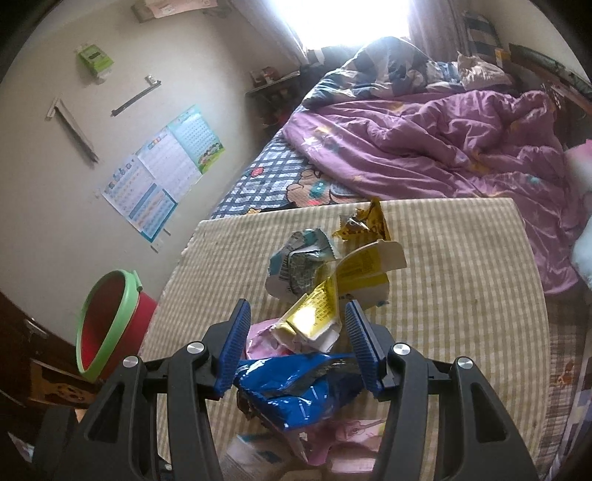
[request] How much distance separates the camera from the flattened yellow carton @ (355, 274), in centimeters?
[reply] 17.1 centimeters
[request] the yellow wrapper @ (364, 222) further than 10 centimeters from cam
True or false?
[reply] true
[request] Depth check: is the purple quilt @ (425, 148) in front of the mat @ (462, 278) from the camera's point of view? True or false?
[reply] false
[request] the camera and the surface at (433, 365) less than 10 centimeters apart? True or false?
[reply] true
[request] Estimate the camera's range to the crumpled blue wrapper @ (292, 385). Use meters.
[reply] 0.108 meters
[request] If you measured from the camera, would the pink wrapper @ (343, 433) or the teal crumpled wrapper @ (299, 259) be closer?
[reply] the pink wrapper
